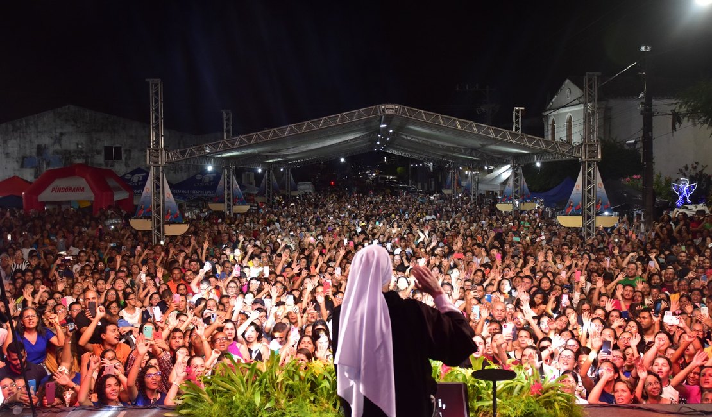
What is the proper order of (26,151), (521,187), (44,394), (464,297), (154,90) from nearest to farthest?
(44,394) → (464,297) → (154,90) → (521,187) → (26,151)

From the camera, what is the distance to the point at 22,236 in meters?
13.5

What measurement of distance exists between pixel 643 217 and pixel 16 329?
1369cm

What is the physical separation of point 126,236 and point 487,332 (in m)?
10.2

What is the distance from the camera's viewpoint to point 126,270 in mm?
9484

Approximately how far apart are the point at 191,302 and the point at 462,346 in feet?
18.1

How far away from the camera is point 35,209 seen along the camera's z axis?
1711 cm

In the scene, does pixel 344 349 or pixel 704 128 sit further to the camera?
pixel 704 128

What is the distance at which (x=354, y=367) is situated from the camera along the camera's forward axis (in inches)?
122

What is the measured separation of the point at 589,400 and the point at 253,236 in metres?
10.3

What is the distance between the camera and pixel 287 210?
22656 millimetres

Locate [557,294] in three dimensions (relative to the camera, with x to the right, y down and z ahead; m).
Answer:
(2.56, 1.09, 7.80)

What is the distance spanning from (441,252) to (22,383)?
7.53 metres

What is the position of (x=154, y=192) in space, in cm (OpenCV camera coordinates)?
(-443, -35, 1352)

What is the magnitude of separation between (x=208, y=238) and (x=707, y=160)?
84.9 feet

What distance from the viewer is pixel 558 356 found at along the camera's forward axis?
18.6ft

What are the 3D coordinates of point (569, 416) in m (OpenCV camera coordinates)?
(1.56, 1.52, 4.50)

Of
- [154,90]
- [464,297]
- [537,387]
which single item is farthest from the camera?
[154,90]

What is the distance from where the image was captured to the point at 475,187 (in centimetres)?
2867

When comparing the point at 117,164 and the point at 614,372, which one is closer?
the point at 614,372

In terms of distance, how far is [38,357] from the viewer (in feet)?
18.9

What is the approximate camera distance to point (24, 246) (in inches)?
488

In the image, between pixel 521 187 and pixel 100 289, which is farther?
pixel 521 187
